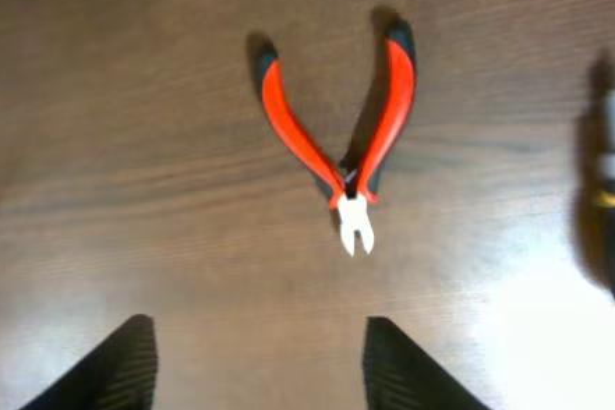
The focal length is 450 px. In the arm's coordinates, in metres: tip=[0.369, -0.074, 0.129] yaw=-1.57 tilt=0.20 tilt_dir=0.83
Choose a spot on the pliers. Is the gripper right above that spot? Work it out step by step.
Pliers: at (350, 193)
Where the gripper would land: (301, 163)
Error right in the picture: about 0.025 m
Error up in the picture: about -0.012 m
Picture right, in the arm's axes = (cos(yaw), sin(yaw)) = (cos(-1.57), sin(-1.57)) = (0.001, -1.000)
Picture up, in the arm's axes = (-sin(yaw), cos(yaw)) = (1.000, 0.001)
Move = error right * picture right + error up * picture up = 0.025 * (0.001, -1.000) + (-0.012) * (1.000, 0.001) = (-0.012, -0.025) m
Target = tip + move = (0.369, -0.074) + (-0.012, -0.025) = (0.357, -0.099) m
Distance to move = sqrt((-0.012)^2 + (-0.025)^2) = 0.028 m
Lined up (within 0.02 m)? 0.028 >= 0.02, so no
